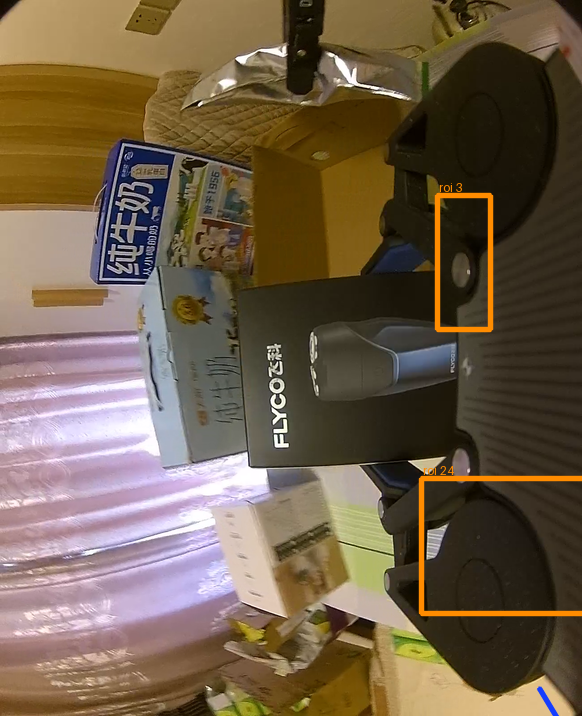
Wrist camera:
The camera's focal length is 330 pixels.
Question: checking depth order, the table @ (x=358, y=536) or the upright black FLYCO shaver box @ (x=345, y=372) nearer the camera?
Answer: upright black FLYCO shaver box

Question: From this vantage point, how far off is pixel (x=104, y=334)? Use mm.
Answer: 1198

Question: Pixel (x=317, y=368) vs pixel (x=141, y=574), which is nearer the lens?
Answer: pixel (x=317, y=368)

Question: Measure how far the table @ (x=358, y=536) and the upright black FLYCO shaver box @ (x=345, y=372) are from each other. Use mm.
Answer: 412

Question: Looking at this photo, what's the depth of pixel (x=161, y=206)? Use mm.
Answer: 446

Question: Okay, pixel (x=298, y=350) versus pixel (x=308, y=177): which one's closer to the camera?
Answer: pixel (x=298, y=350)

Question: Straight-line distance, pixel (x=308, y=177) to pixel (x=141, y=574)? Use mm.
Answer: 1440

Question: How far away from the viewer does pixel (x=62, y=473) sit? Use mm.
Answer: 1012

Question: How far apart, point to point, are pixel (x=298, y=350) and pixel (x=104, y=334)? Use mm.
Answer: 1296

